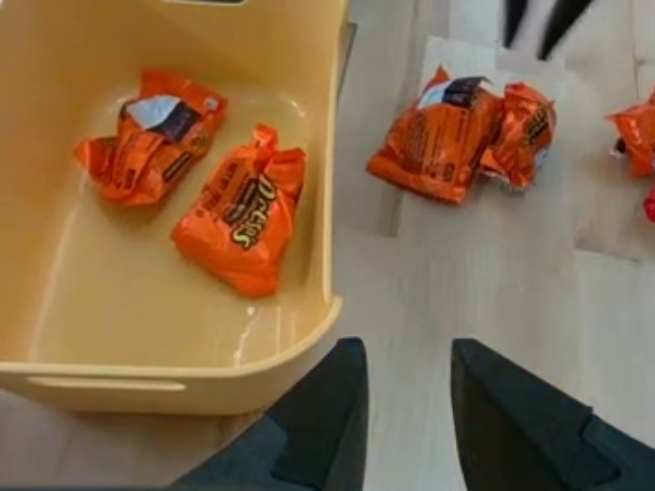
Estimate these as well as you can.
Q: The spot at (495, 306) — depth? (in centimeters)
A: 27.1 cm
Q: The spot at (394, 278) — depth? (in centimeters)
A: 27.7 cm
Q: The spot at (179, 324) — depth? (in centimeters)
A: 25.7 cm
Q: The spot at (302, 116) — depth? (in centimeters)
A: 32.1 cm
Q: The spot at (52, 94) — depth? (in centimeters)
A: 28.2 cm
